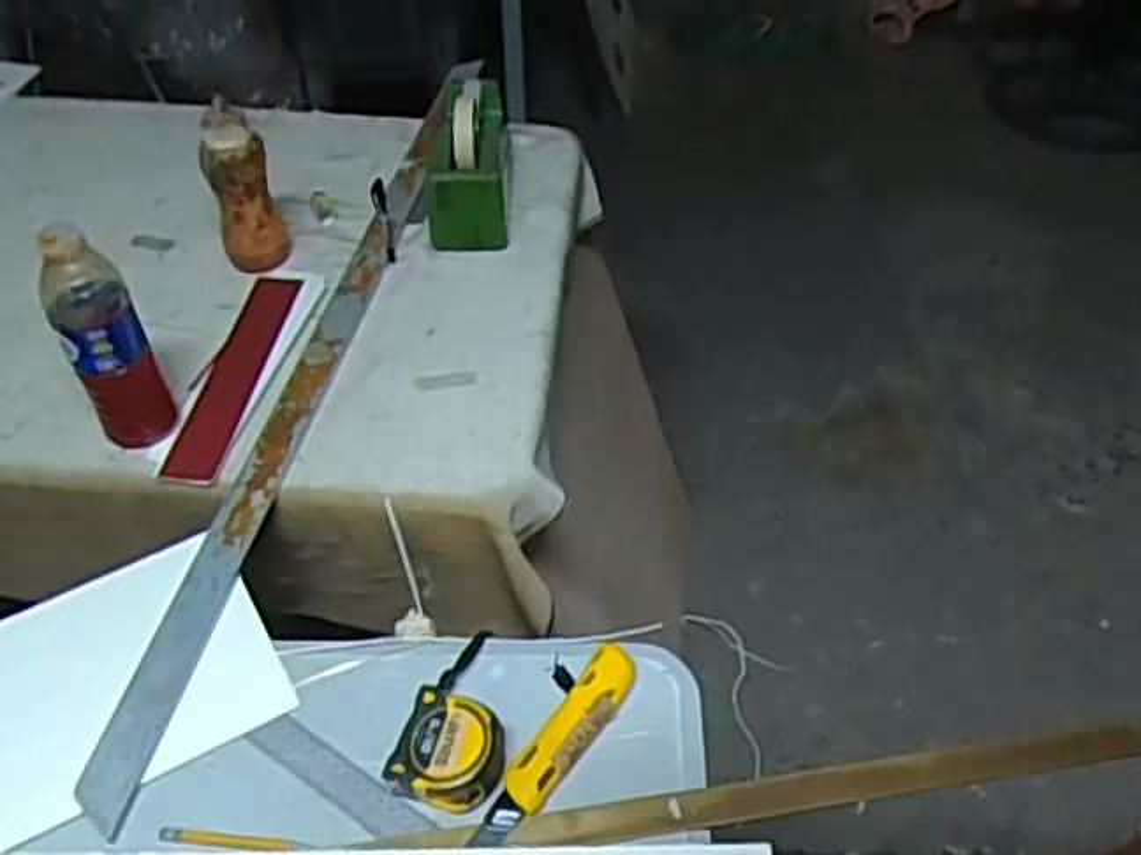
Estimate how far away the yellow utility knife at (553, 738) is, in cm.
68.9
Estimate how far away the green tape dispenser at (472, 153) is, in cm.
109.6
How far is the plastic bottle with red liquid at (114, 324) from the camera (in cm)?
83.5
